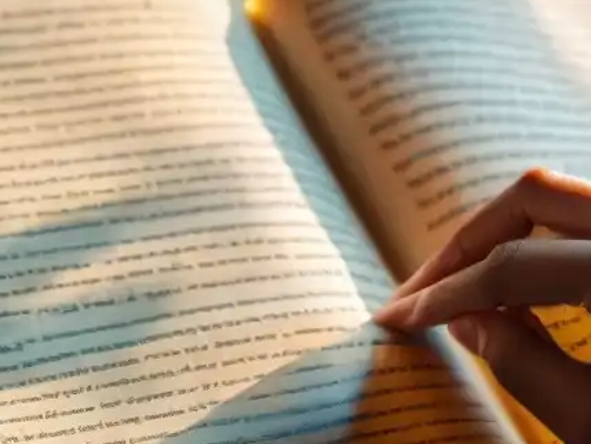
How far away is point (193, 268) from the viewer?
622 millimetres

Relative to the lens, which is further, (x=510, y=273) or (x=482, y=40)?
(x=482, y=40)

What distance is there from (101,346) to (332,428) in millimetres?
87

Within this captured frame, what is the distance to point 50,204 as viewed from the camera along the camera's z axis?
63cm

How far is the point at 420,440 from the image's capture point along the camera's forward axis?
0.58 m

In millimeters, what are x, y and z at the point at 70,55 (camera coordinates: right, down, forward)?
(-92, -68, 690)

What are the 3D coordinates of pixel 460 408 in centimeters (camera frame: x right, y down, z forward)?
(6, 7, 60)

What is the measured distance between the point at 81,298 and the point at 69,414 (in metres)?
0.06

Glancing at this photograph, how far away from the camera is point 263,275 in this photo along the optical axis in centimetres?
63

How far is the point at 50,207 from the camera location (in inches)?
24.9

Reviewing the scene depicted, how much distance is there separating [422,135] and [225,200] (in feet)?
0.31

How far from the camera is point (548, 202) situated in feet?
2.00

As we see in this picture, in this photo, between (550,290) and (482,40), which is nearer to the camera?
(550,290)

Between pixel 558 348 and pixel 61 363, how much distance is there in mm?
174

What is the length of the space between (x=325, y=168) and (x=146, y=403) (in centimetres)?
17

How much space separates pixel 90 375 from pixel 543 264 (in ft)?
0.53

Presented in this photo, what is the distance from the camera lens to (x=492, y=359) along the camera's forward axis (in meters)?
0.59

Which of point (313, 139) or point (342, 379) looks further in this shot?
point (313, 139)

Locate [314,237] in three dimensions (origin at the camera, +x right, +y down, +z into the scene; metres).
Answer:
(0.01, 0.01, 0.65)

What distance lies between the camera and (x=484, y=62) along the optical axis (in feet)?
2.41

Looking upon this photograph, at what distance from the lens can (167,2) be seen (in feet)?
2.40
